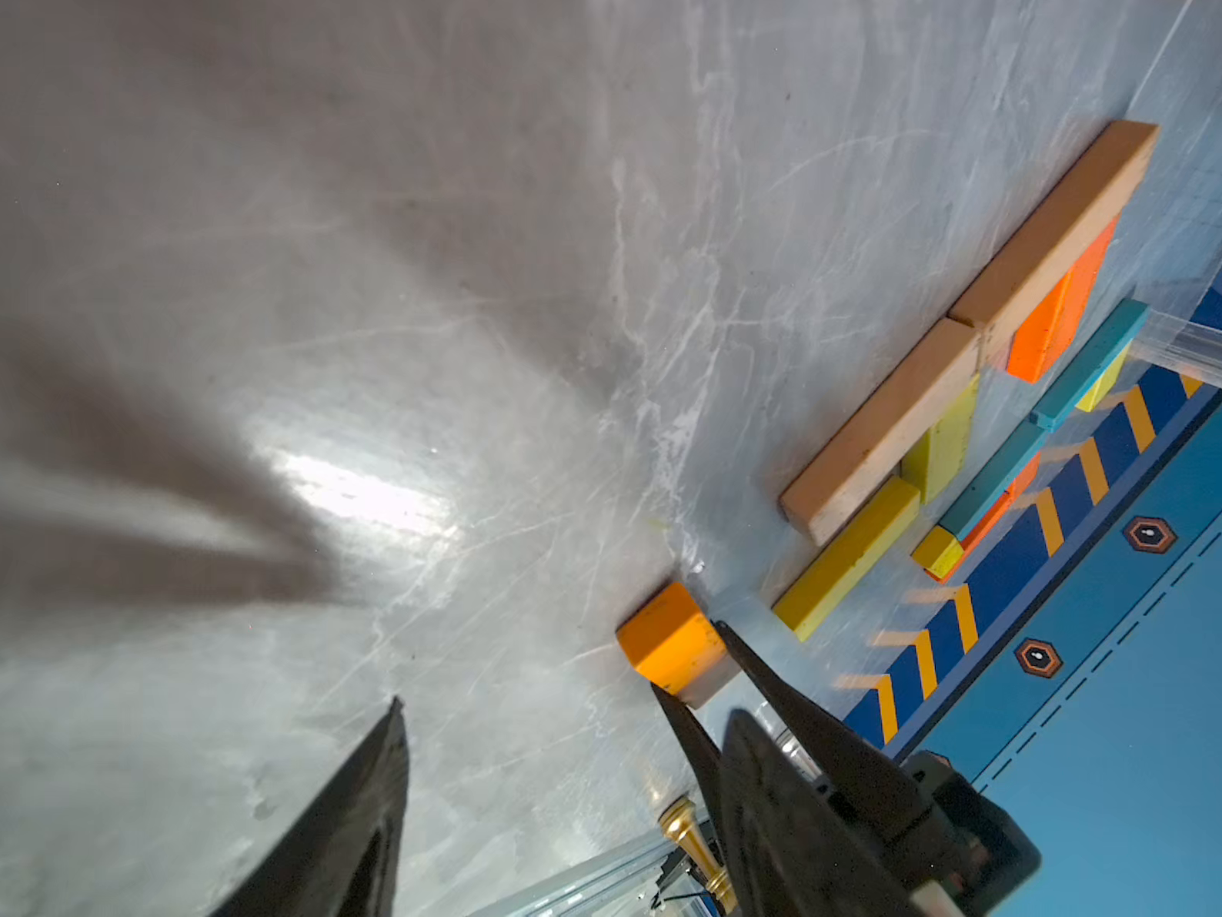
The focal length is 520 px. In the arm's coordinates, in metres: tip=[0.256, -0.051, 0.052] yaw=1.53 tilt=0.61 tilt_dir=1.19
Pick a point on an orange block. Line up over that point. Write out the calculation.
Orange block: at (671, 642)
Where the gripper would land: (476, 584)
Offset right in the image ~ 0.060 m
Offset up in the image ~ -0.059 m
Image right, in the arm's axes = (cos(yaw), sin(yaw)) = (cos(1.53), sin(1.53)) = (0.041, 0.999)
Image up, in the arm's axes = (-sin(yaw), cos(yaw)) = (-0.999, 0.041)
Move = offset right * image right + offset up * image up = 0.060 * (0.041, 0.999) + (-0.059) * (-0.999, 0.041) = (0.061, 0.058) m
Target = tip + move = (0.256, -0.051) + (0.061, 0.058) = (0.317, 0.007) m
Distance to move = sqrt(0.061**2 + 0.058**2) = 0.084 m
Lined up before moving (within 0.02 m)? 0.084 >= 0.02, so no
